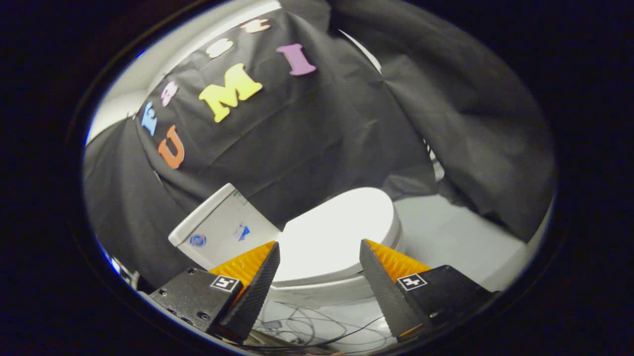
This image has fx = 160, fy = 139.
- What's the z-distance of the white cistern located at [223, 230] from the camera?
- around 456 mm
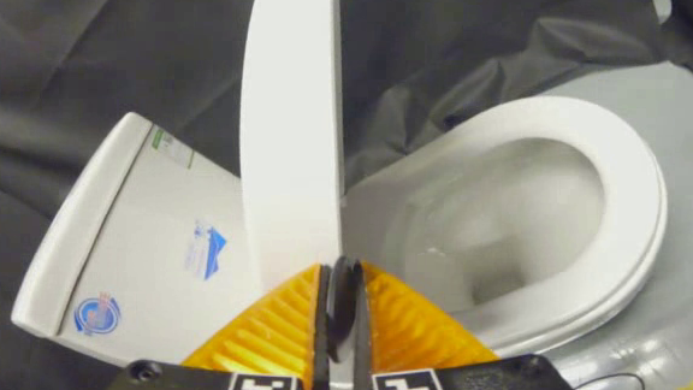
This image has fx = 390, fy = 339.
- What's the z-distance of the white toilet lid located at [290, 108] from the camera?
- around 130 mm
